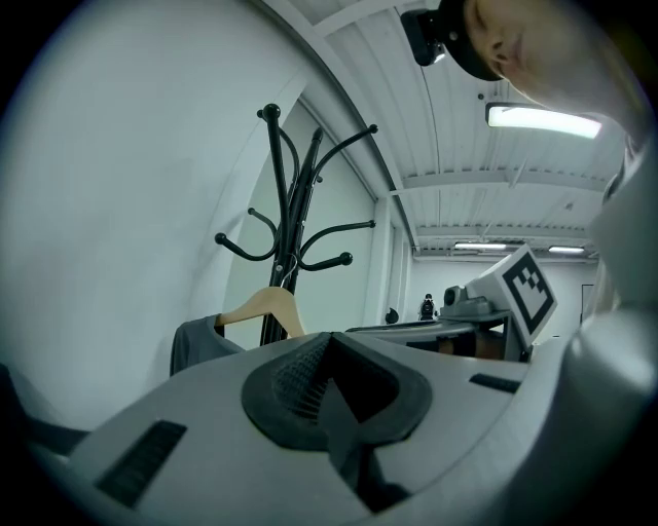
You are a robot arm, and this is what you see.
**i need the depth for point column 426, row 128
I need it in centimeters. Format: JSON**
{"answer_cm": 108.8}

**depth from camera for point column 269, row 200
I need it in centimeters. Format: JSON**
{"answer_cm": 73.7}

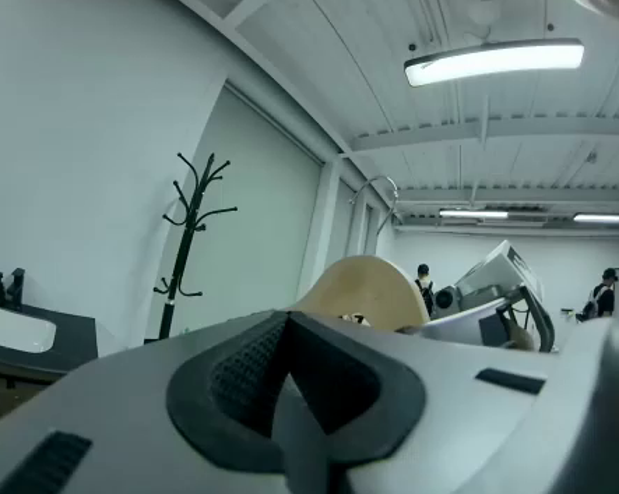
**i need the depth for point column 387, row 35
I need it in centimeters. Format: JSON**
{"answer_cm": 100.0}

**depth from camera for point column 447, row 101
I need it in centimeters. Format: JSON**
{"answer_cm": 147.9}

